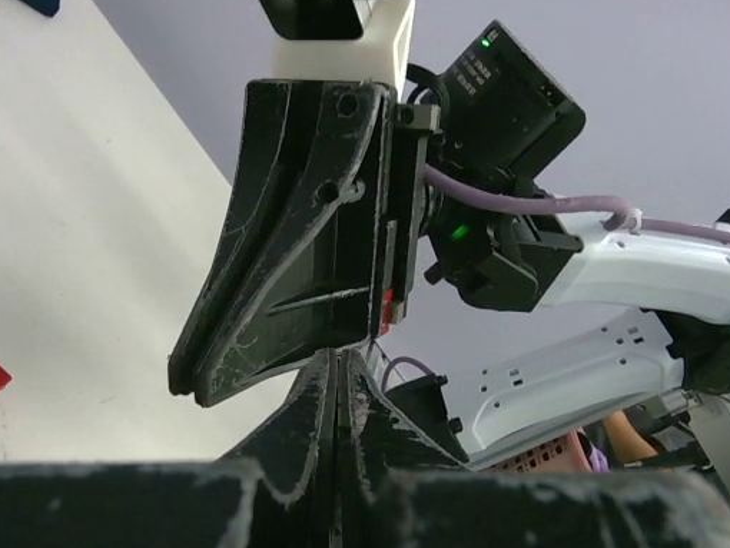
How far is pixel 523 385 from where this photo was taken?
48.4 centimetres

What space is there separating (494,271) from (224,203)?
0.451 m

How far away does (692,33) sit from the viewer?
0.649 metres

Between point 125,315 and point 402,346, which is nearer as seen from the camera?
point 125,315

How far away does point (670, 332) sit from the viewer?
0.459 metres

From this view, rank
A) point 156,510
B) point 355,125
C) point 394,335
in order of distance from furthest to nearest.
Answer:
point 394,335, point 355,125, point 156,510

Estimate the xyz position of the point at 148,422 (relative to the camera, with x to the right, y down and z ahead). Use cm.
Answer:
(-15.9, 10.9, 39.9)

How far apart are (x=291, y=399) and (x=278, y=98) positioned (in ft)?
0.449

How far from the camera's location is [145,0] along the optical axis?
71.6cm

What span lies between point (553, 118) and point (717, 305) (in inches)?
9.30

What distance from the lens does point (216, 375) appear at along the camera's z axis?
6.59 inches

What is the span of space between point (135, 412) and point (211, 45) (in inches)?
20.41

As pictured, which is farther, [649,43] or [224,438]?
[649,43]

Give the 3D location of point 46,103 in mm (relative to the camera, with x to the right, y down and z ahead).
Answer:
(-284, -152, 489)

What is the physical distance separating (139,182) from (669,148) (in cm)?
61.7

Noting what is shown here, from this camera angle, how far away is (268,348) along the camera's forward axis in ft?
0.615

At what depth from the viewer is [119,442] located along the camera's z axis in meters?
0.369

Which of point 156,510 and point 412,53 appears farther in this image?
point 412,53

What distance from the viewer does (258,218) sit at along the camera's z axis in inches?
7.80

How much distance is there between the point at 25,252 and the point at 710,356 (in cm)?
51.8

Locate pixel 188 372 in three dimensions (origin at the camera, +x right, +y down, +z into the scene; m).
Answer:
(-0.056, 0.031, 0.173)

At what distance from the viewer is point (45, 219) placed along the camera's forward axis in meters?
0.415

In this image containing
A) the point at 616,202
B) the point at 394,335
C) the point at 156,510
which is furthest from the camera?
the point at 394,335
